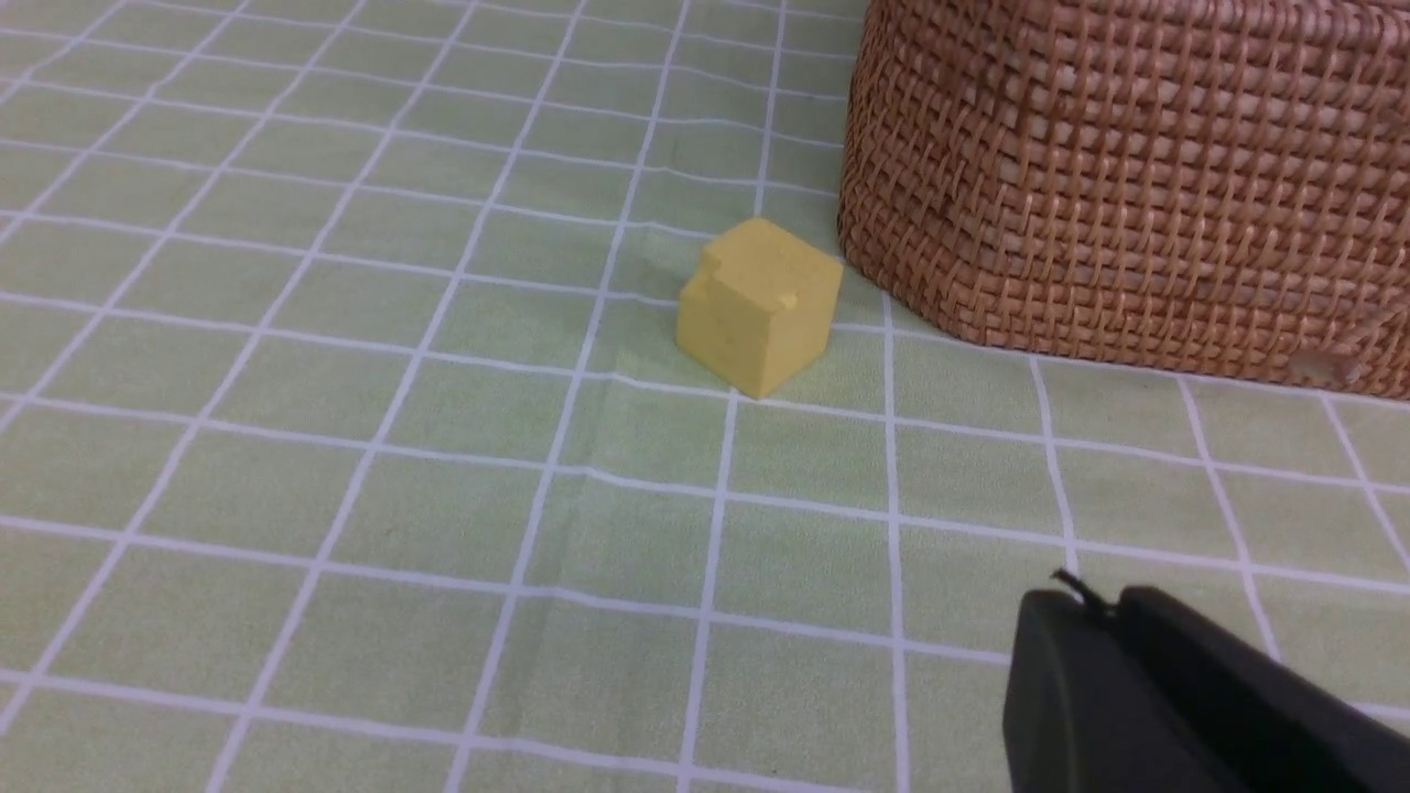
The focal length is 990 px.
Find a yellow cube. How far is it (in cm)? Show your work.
Location: (757, 305)
Edge pixels: (719, 377), (798, 238)
Apparent size = √((798 - 719)² + (377 - 238)²) = 160 px
Real size ≈ 4.9 cm
Depth = focal length × real size / apparent size = 990 × 4.9 / 160 = 30.3 cm
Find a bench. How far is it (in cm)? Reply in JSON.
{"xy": [442, 495], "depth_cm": 26.9}
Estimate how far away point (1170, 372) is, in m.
0.33
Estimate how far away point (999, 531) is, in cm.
27.8
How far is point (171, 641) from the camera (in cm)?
23.1
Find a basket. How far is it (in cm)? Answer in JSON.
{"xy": [1135, 176], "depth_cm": 28.3}
